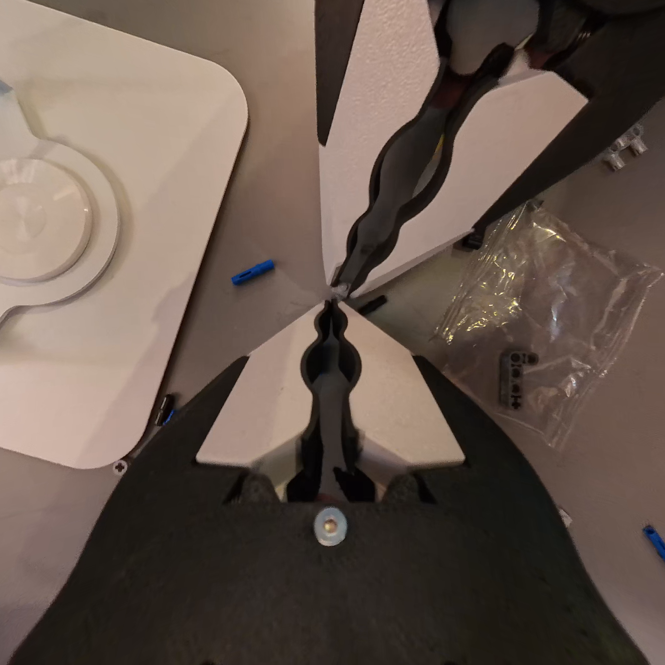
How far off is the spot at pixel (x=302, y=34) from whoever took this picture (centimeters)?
~15.9 centimeters.
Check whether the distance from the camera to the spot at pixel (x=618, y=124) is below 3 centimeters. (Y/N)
N.
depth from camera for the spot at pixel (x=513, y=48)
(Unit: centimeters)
~8.3 centimeters.
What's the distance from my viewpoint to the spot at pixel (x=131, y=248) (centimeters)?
~14.9 centimeters.
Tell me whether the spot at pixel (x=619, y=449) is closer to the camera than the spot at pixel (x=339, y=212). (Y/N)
N.
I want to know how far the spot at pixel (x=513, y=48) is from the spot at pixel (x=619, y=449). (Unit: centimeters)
~19.8 centimeters.
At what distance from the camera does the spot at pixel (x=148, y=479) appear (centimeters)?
~6.0 centimeters.
